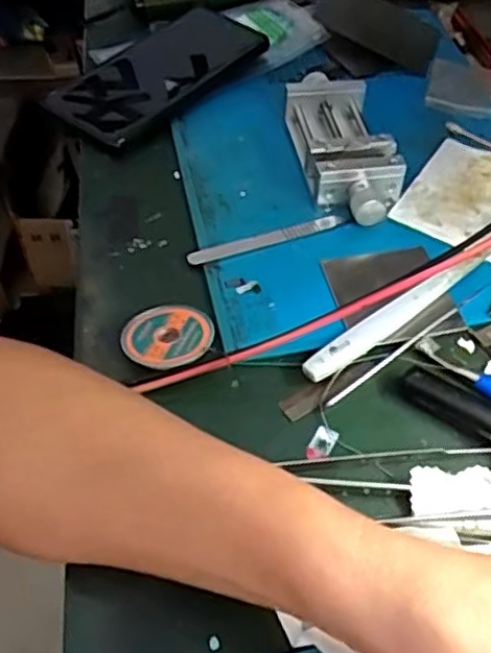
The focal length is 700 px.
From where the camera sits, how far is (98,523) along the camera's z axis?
0.260 meters

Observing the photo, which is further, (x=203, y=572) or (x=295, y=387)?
(x=295, y=387)

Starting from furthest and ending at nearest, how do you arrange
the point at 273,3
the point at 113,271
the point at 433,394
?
the point at 273,3 → the point at 113,271 → the point at 433,394

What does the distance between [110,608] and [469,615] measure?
151 mm

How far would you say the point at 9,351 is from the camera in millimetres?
303

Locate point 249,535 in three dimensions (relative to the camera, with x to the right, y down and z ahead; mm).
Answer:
(2, 69, 233)

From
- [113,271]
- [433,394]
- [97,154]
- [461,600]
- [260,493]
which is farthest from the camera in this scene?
[97,154]

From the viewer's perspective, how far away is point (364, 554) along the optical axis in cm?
22.0

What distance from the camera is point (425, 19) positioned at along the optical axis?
604 millimetres

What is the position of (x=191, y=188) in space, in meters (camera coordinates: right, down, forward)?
(-0.033, -0.088, 0.447)

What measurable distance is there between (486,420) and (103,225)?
0.246 meters

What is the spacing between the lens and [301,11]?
22.53 inches

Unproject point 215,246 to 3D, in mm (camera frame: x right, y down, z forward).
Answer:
(-17, -47, 412)

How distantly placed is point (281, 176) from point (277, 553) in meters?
0.290

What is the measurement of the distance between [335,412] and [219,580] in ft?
0.399

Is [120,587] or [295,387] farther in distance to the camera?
[295,387]

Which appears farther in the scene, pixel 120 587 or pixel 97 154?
pixel 97 154

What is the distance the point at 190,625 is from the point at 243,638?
0.022 m

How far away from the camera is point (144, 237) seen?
16.62 inches

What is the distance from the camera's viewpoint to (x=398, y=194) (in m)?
0.439

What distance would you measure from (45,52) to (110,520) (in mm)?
846

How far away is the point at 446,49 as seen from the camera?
56.3 centimetres

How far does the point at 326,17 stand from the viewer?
55.6cm
